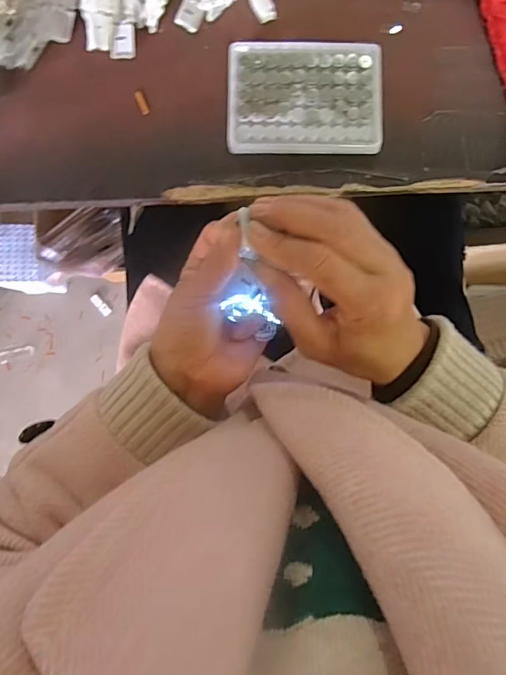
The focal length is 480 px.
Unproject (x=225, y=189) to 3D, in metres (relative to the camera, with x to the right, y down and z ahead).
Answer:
(-0.024, -0.131, 0.410)

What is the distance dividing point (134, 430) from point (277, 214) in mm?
162

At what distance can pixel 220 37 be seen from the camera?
405 mm

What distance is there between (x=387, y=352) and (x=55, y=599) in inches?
7.82

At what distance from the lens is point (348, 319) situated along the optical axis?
25.7 centimetres

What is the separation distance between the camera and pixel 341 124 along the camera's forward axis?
1.281 feet

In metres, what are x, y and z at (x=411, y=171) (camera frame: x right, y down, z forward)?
(0.139, -0.147, 0.401)

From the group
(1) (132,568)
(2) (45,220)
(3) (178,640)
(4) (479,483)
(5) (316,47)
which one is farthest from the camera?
(2) (45,220)

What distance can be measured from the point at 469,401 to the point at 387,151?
227 millimetres

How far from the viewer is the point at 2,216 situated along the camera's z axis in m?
1.186

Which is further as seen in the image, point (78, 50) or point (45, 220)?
point (45, 220)

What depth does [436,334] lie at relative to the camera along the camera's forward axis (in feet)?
1.017

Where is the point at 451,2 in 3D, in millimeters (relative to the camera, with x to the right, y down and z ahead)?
(182, -307, 400)

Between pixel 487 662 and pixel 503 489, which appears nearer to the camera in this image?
pixel 487 662

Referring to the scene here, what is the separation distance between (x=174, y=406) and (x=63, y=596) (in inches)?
4.54

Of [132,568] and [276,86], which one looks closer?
[132,568]

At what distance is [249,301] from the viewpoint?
0.288 metres

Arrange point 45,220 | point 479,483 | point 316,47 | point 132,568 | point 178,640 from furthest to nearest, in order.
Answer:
1. point 45,220
2. point 316,47
3. point 479,483
4. point 132,568
5. point 178,640

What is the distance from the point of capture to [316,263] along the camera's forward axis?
9.68 inches

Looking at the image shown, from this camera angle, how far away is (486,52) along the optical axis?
1.304 feet

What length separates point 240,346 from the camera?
31.3cm

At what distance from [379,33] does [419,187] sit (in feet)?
0.484

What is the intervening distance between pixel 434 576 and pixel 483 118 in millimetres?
381
